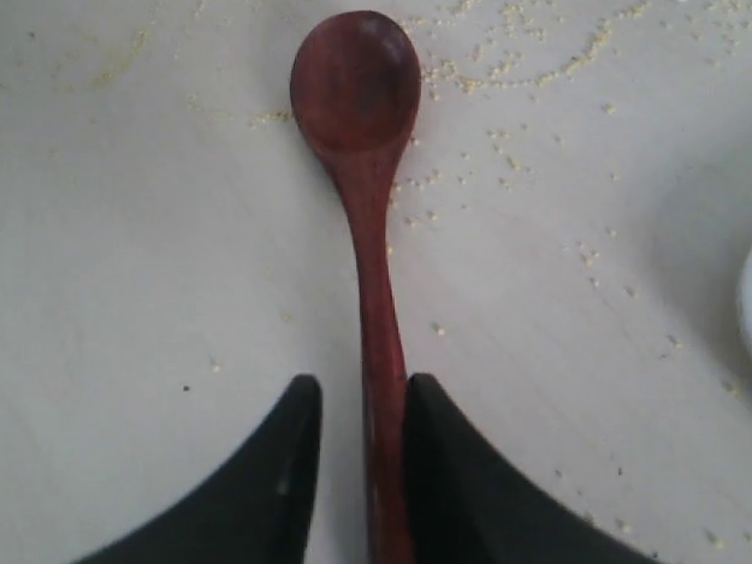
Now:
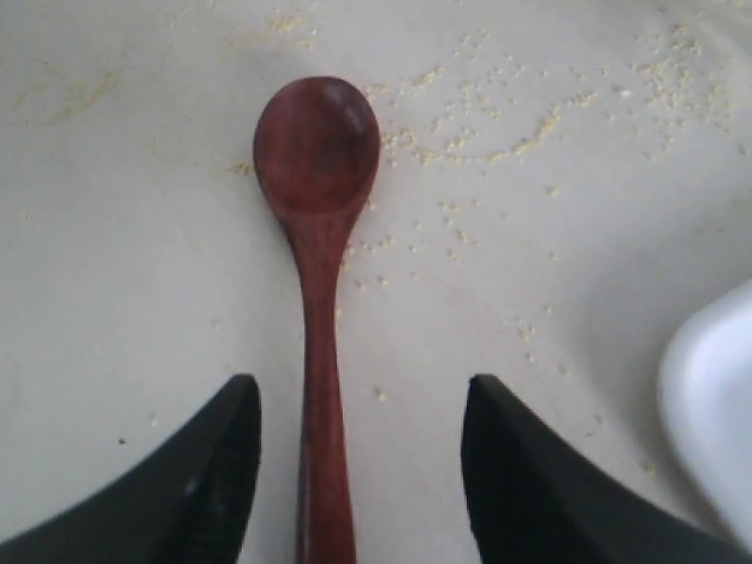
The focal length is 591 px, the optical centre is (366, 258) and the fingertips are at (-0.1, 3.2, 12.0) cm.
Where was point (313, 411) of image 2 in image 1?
[371, 347]
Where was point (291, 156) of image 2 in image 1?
[329, 97]
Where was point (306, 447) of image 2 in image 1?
[367, 384]
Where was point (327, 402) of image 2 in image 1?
[386, 337]
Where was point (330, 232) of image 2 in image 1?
[375, 170]
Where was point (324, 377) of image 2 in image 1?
[380, 312]
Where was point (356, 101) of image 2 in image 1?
[393, 33]
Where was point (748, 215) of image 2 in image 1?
out of view
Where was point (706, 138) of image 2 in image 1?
out of view
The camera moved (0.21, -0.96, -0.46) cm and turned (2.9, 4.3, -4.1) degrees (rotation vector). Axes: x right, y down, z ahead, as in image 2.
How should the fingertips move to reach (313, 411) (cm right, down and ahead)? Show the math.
Match in image 1: (371, 347)
Lens distortion: small
With the camera's turn undone = (371, 347) rotated by (-2.9, -4.3, 4.1) degrees = (319, 377)
Parallax in y = 377 - 411 = -34 px
Pixels from centre = 377 - 258 = 119 px
Depth = (focal length * move down - pixels from centre * move ahead) / parallax = (591 * (-0.96) - 119 * (-0.46)) / (-34) = (-567.36 - (-54.74)) / (-34) = -512.62 / (-34) = 15.1 cm
Right of the camera = (x - centre x) * depth / focal length = (313 - 366) * 15.1 / 591 = -1.4 cm
Down from the camera = (y - centre y) * depth / focal length = (411 - 258) * 15.1 / 591 = 3.9 cm
Offset = (right, down, depth) - fingertips = (-1.4, 3.9, 15.1) - (-0.1, 3.2, 12.0) = (-1.3, 0.7, 3.1) cm
Would closing now pinch that exact spot? no
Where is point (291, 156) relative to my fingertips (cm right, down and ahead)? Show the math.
Match in image 1: (329, 97)
Lens distortion: small
With the camera's turn undone = (329, 97) rotated by (-2.9, -4.3, 4.1) degrees = (295, 124)
Parallax in y = 124 - 156 = -32 px
Pixels from centre = 124 - 258 = -134 px
Depth = (focal length * move down - pixels from centre * move ahead) / parallax = (591 * (-0.96) - (-134) * (-0.46)) / (-32) = (-567.36 - 61.64) / (-32) = -629 / (-32) = 19.7 cm
Right of the camera = (x - centre x) * depth / focal length = (291 - 366) * 19.7 / 591 = -2.5 cm
Down from the camera = (y - centre y) * depth / focal length = (156 - 258) * 19.7 / 591 = -3.4 cm
Offset = (right, down, depth) - fingertips = (-2.5, -3.4, 19.7) - (-0.1, 3.2, 12.0) = (-2.4, -6.6, 7.7) cm
Would closing now pinch that exact spot? no
